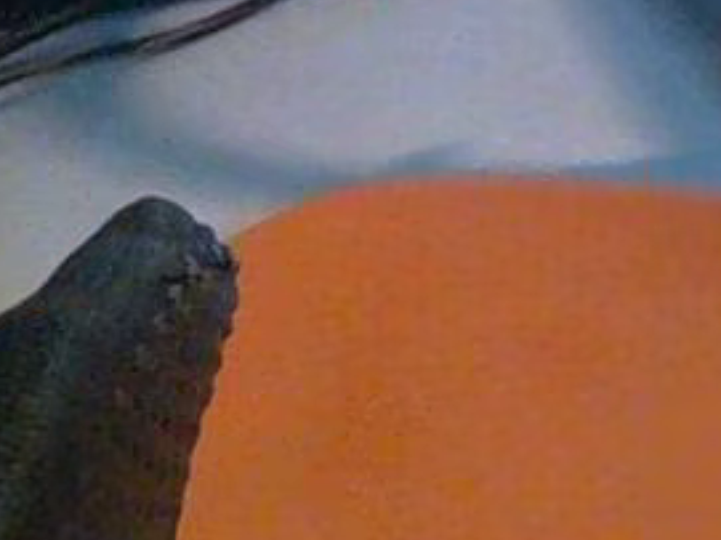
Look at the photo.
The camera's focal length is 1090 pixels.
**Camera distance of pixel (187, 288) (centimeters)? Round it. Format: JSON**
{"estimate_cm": 9}

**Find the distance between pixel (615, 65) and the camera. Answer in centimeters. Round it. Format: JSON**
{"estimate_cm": 35}

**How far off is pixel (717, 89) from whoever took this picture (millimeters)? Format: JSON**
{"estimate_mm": 335}

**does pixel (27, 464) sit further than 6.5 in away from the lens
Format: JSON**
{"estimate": false}

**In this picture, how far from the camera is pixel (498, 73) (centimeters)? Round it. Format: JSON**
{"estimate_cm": 35}

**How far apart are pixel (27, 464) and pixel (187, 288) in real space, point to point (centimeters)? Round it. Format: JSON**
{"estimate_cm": 3}

